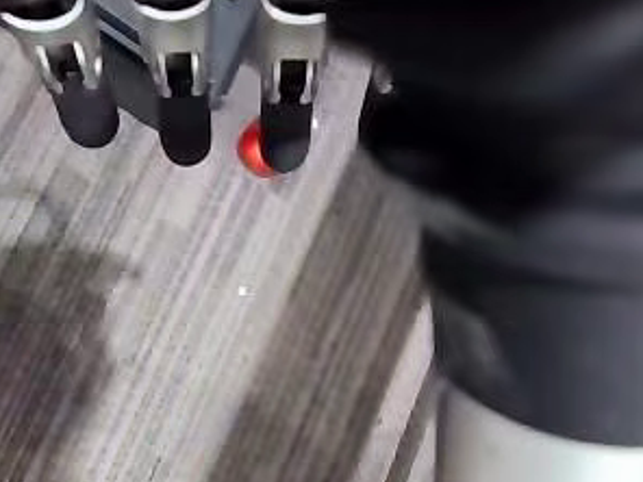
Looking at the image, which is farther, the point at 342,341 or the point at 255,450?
the point at 342,341

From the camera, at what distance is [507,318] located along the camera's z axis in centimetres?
7.5

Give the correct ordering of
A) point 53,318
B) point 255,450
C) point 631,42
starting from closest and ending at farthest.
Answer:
point 631,42, point 53,318, point 255,450

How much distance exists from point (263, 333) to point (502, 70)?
0.62m

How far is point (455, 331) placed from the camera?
81 mm

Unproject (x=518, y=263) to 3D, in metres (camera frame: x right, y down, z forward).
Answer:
(0.020, 0.003, 0.069)

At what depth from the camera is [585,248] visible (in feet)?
0.21

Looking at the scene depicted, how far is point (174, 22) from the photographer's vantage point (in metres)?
0.15

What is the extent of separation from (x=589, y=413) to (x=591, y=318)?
0.049 feet

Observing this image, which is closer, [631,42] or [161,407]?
[631,42]

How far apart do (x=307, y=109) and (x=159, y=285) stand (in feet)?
1.51

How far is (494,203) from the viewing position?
2.61 inches

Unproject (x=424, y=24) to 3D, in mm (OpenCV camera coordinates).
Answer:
(9, -19, 61)

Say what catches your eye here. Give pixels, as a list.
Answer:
- small red ball (253, 150)

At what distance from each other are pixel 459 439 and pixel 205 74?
0.391 ft

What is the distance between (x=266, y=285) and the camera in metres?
0.67

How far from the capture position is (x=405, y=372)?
0.75 m

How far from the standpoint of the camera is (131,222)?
60.2cm
